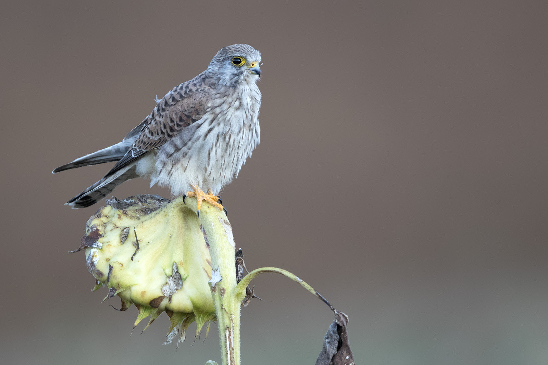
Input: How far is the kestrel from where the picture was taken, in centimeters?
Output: 100.1 centimetres
